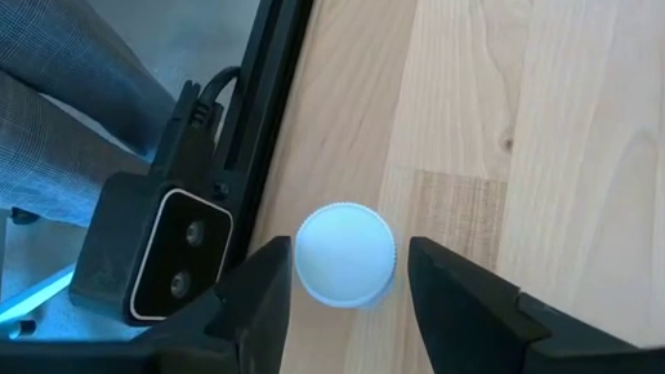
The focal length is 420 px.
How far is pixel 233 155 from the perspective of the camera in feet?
0.571

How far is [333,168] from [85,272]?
0.319 ft

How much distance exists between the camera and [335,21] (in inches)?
7.54

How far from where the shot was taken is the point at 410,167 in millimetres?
166

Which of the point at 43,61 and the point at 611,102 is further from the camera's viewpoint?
the point at 43,61

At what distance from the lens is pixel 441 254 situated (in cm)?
9.2

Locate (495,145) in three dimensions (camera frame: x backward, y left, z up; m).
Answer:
(-0.160, -0.062, 0.016)

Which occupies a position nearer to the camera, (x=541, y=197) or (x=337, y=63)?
(x=541, y=197)

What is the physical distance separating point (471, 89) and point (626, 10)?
0.207 ft

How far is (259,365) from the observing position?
0.229 ft

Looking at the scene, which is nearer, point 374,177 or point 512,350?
point 512,350

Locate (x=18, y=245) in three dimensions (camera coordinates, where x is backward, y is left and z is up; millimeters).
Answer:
(-1052, 835, -156)

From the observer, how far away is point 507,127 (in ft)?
0.529

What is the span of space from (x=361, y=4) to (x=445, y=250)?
0.138 m

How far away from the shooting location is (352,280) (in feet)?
0.345

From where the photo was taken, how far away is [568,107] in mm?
158

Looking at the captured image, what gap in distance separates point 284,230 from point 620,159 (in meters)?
0.126

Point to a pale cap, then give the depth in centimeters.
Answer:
(344,255), 10.7 centimeters
